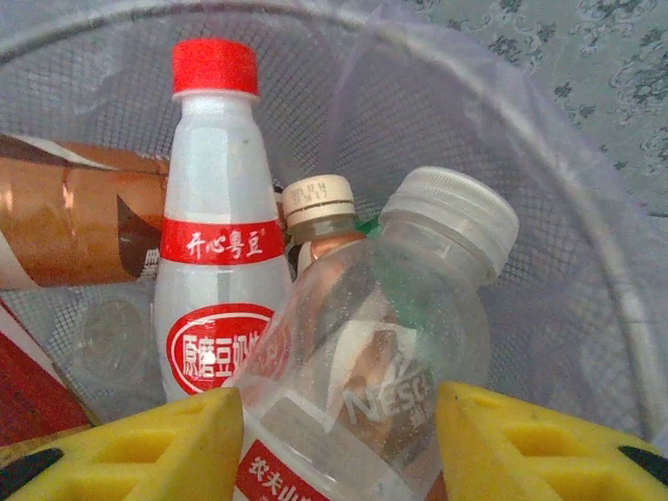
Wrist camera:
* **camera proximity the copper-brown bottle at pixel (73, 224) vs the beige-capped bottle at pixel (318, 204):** copper-brown bottle
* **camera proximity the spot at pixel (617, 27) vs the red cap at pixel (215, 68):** red cap at pixel (215, 68)
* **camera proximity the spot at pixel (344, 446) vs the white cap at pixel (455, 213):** spot at pixel (344, 446)
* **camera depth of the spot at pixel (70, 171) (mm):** 141
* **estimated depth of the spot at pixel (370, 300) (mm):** 123
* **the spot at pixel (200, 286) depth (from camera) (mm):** 135
